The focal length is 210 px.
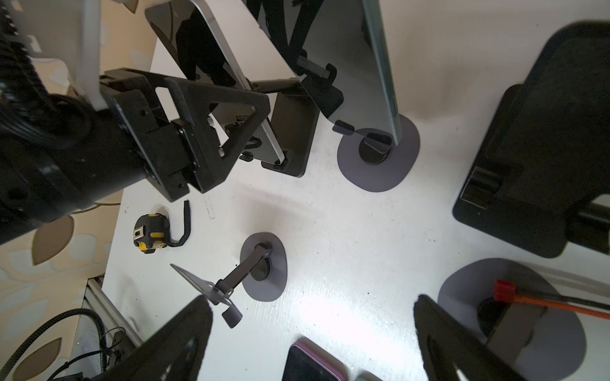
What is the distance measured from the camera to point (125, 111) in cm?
10.9

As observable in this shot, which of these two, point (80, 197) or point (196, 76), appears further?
point (196, 76)

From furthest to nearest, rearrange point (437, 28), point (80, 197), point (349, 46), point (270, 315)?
point (270, 315) → point (437, 28) → point (80, 197) → point (349, 46)

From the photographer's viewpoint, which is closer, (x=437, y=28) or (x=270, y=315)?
(x=437, y=28)

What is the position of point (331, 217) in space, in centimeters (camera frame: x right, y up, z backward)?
(2.2, -3.6, -24.6)

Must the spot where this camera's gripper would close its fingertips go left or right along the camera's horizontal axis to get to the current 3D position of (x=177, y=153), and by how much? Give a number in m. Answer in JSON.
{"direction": "left", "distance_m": 0.084}

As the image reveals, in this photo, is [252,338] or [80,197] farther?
[252,338]

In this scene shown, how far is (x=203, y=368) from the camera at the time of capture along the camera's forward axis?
32.0 cm

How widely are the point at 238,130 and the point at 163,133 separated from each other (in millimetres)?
55

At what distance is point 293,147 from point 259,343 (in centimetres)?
24.1

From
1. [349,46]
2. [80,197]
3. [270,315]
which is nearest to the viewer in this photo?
[349,46]

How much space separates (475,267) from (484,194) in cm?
7.1

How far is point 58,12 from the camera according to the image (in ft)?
0.33

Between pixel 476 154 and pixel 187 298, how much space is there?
441 mm

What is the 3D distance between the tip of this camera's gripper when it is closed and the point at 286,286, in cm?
18.7

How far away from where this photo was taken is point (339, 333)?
227mm

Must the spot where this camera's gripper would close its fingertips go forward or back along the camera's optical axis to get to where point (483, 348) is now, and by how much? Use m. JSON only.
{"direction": "back", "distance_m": 0.029}

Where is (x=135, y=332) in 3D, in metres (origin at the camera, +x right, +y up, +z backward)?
(-0.350, -0.273, -0.422)

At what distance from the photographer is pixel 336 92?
13.9 centimetres

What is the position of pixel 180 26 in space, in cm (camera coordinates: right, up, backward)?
(-9.5, 10.6, -15.3)

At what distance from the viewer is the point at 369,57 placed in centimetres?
9.2

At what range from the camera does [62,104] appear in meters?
0.12

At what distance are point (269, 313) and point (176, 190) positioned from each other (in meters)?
0.20

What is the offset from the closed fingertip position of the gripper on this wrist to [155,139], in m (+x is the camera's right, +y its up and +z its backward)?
(-0.089, 0.074, -0.028)

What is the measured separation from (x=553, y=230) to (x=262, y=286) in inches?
11.29

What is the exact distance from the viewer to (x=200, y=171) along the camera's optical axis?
0.14 metres

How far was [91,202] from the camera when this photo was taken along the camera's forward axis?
130mm
